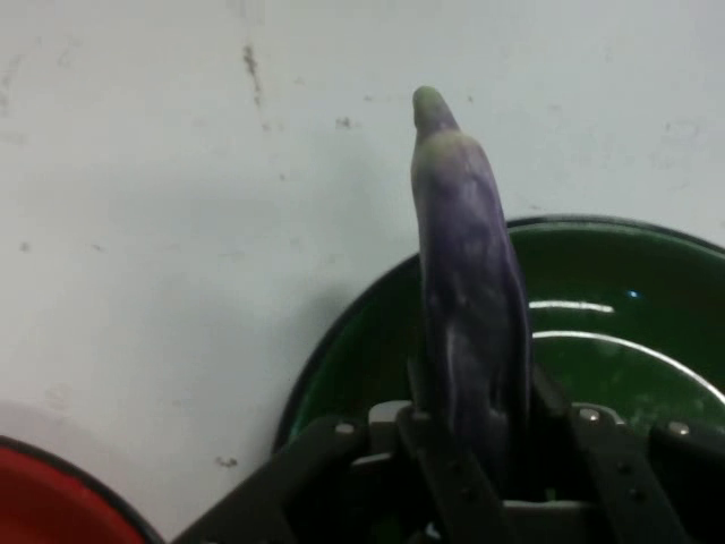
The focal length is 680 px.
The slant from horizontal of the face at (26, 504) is 46 deg.
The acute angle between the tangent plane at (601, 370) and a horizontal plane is 4 deg.
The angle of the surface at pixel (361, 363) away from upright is 41 deg.
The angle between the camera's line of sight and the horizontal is 62 deg.
